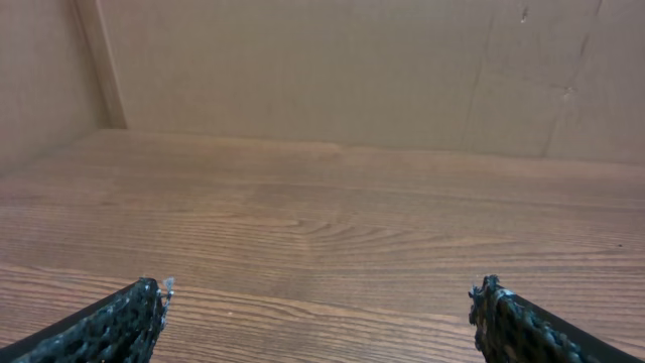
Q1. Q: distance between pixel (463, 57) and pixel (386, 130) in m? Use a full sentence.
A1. The actual distance between pixel (463, 57) and pixel (386, 130) is close to 0.172 metres.

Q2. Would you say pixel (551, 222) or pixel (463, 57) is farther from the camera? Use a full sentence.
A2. As for pixel (551, 222) and pixel (463, 57), the farther away is pixel (463, 57).

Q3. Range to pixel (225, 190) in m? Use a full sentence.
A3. Pixel (225, 190) appears at a camera distance of 0.478 metres.

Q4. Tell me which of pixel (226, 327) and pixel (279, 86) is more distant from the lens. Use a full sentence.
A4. In terms of distance to the camera, between pixel (226, 327) and pixel (279, 86) the larger belongs to pixel (279, 86).

